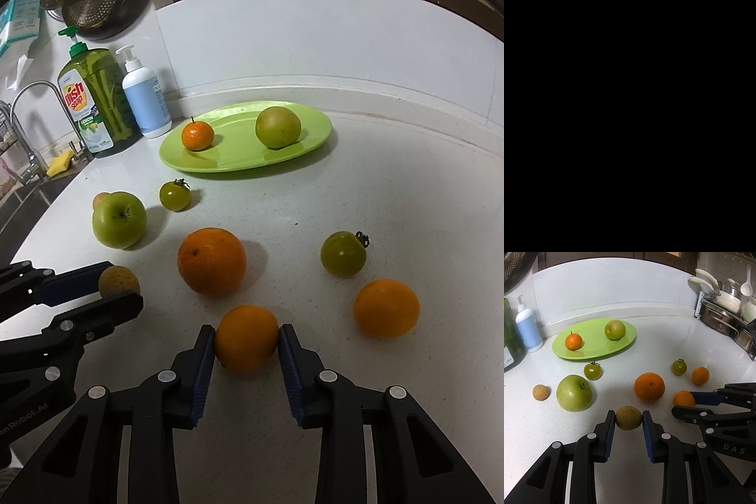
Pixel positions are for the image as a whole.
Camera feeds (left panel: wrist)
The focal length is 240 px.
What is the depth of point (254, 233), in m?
0.182
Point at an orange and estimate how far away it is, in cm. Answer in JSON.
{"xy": [246, 338], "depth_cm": 10.6}
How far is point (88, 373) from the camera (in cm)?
13.3
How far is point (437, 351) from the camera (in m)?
0.105
